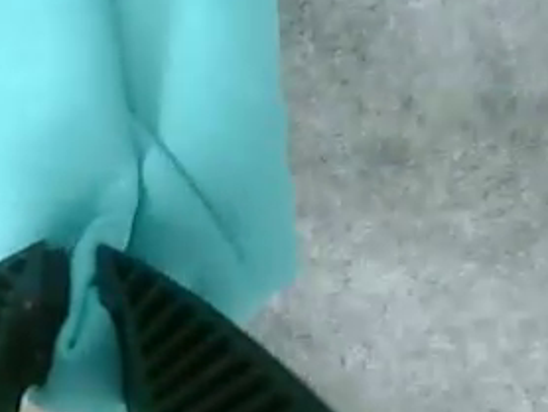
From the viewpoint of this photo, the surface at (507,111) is 17 cm away.
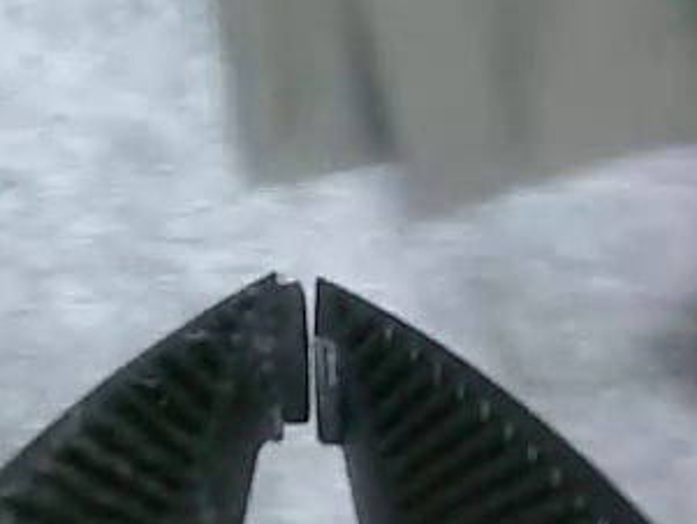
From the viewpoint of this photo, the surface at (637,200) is 17 cm away.
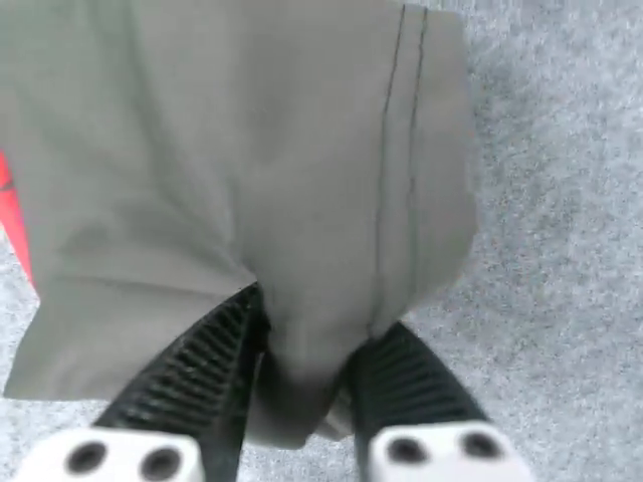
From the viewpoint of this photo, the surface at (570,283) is 22 cm away.
